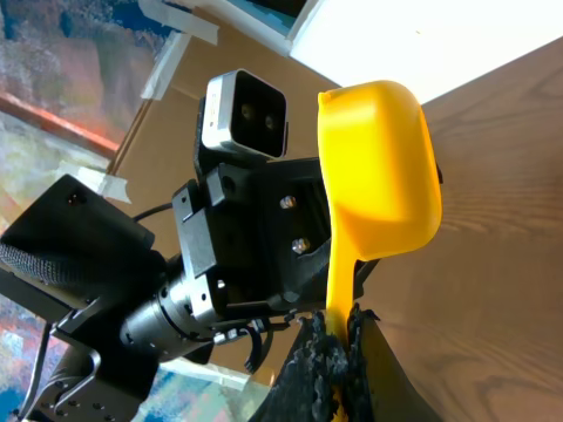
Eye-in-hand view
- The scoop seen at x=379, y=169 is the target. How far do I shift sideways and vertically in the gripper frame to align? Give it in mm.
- right 13 millimeters and up 40 millimeters
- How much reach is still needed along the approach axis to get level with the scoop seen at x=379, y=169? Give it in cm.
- approx. 2.2 centimeters
